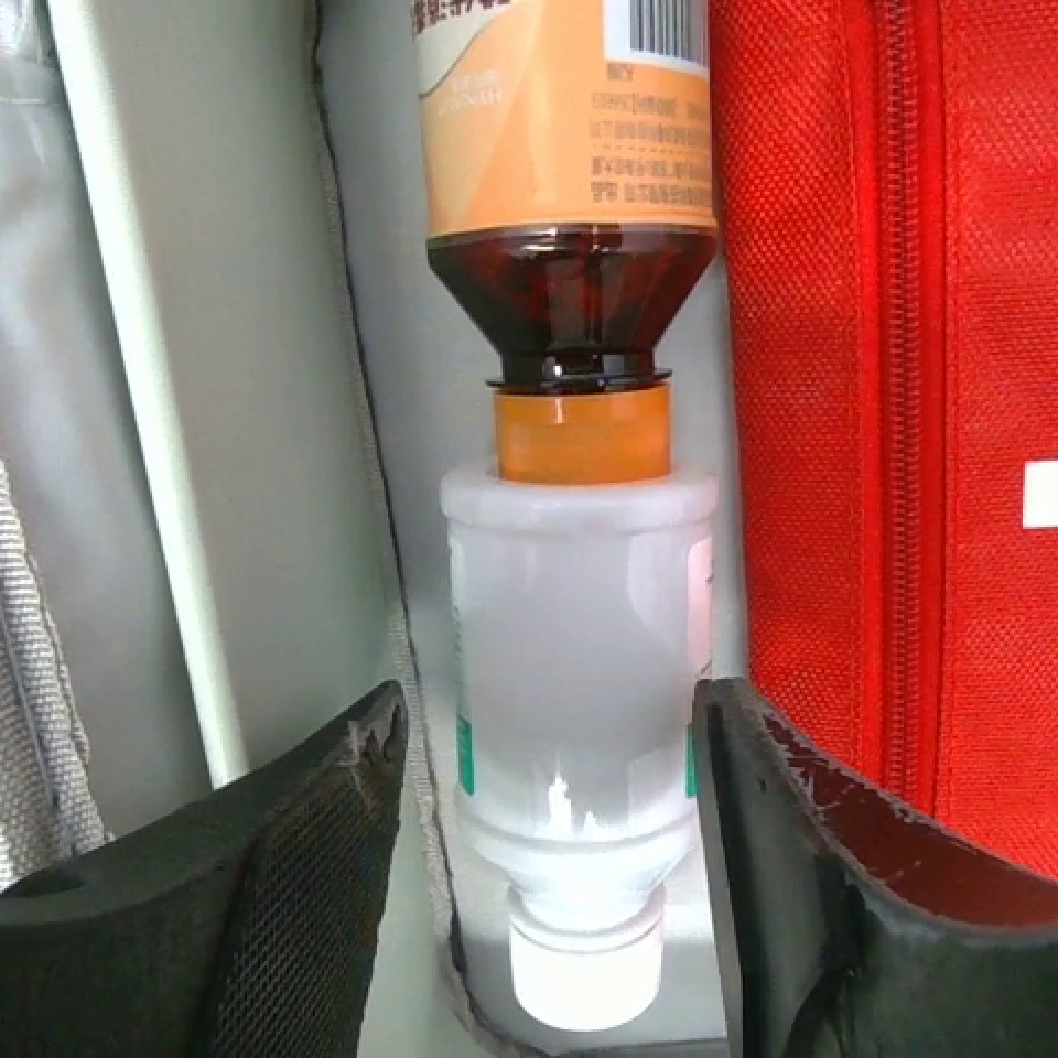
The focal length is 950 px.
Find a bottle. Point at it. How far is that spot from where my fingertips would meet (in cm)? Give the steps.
Where the fingertips would meet: at (568, 698), depth: about 14.8 cm
Bottle: at (560, 78), depth: about 11.3 cm
Ahead = object depth - fingertip depth = 11.3 - 14.8 = -3.5 cm
Right of the fingertips: about 0.1 cm
Down from the fingertips: about -8.0 cm
Straight-line distance = sqrt(ahead^2 + right^2 + down^2) = sqrt((-3.5)^2 + 0.1^2 + (-8.0)^2) = 8.7 cm
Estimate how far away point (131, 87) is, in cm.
10.5
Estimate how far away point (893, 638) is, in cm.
16.9
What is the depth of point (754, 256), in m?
0.159
